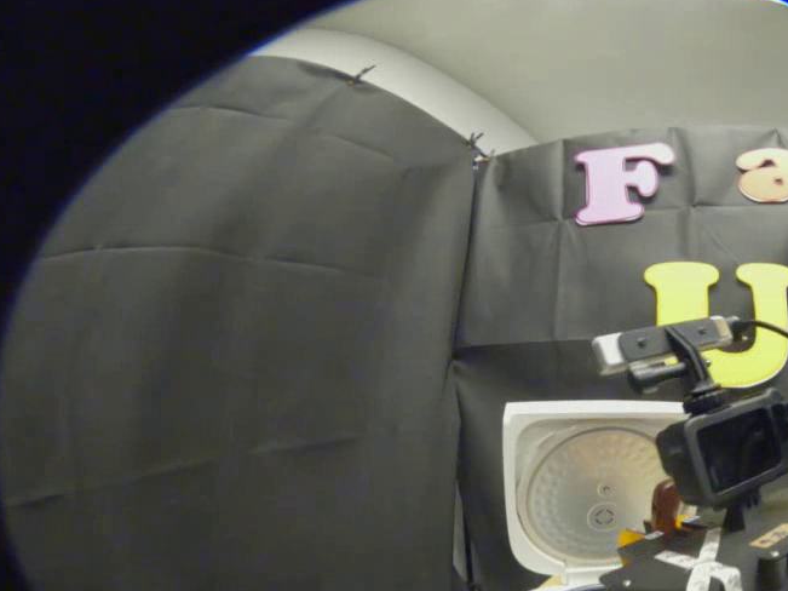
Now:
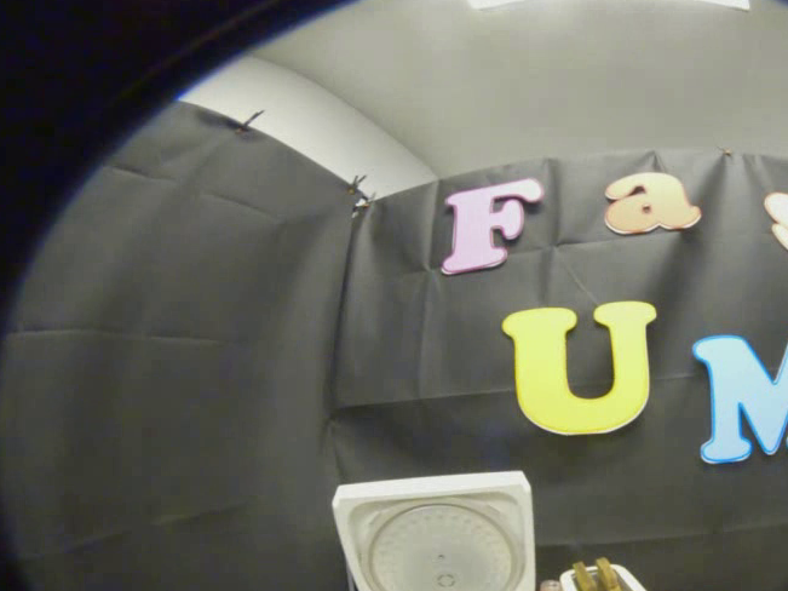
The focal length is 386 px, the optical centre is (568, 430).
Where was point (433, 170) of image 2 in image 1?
[541, 138]
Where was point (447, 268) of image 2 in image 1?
[582, 219]
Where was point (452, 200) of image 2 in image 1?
[581, 157]
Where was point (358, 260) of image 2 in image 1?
[484, 208]
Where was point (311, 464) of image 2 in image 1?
[433, 401]
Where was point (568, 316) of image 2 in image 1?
[710, 271]
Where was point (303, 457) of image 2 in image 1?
[425, 393]
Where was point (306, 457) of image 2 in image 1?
[429, 393]
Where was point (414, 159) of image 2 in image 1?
[519, 128]
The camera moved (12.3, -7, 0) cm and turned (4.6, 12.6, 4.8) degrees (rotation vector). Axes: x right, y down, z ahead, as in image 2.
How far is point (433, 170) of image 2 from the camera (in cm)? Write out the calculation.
Same point in image 1: (541, 138)
Lens distortion: too large to triangulate
Depth ≈ 212.1 cm
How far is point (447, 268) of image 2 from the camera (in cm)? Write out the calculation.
Same point in image 1: (582, 219)
Lens distortion: too large to triangulate
Depth ≈ 98.2 cm
